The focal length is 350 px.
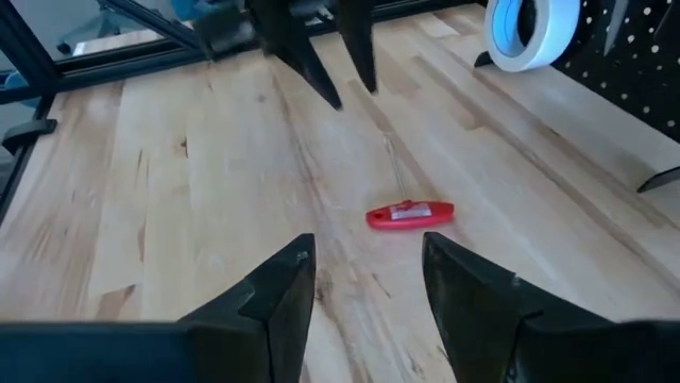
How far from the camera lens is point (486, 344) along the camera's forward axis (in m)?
0.07

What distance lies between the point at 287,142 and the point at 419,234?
7.43 inches

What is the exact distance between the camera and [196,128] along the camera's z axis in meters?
0.43

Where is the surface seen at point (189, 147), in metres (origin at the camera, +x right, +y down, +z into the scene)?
(-0.177, -0.052, 0.408)

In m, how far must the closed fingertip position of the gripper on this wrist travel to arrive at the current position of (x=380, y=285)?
0.17

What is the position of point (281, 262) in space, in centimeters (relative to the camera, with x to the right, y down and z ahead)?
(-1.4, 1.7, 8.1)

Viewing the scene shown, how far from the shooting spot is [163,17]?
50.9 centimetres

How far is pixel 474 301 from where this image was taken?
7.8cm

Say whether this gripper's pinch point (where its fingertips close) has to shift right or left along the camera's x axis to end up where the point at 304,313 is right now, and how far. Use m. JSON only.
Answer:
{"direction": "left", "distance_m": 0.019}

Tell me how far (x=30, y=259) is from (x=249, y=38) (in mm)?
285

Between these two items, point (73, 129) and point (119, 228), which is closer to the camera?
point (119, 228)

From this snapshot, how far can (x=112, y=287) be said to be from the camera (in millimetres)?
288

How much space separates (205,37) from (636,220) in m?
0.38

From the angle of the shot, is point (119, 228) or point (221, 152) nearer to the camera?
point (119, 228)

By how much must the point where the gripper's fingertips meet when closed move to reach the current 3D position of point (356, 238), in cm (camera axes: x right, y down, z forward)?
(0.4, 2.3, 19.6)

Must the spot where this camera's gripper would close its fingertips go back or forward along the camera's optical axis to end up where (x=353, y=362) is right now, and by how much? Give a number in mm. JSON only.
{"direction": "forward", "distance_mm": 128}

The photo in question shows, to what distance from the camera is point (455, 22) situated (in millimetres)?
582

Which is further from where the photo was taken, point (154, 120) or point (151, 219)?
point (154, 120)

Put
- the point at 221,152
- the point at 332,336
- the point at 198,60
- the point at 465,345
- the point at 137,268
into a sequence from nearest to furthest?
the point at 465,345 < the point at 332,336 < the point at 137,268 < the point at 221,152 < the point at 198,60

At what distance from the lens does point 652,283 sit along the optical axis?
25.9 centimetres

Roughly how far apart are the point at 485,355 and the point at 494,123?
1.220 feet

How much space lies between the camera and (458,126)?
15.68 inches

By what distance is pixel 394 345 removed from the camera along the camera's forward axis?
24.2 cm

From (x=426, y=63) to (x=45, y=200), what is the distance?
1.640 ft

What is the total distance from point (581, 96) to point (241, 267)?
1.448ft

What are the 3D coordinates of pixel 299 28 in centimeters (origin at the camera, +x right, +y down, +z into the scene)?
(-2.9, -11.7, 24.8)

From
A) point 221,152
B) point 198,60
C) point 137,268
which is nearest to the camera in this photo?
point 137,268
